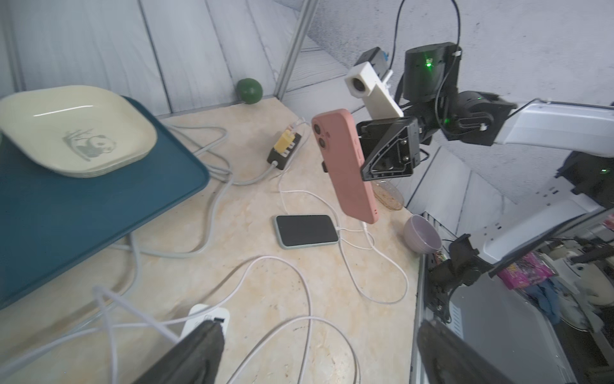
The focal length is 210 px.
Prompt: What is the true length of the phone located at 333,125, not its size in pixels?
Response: 146 mm

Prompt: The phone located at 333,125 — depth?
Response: 247 mm

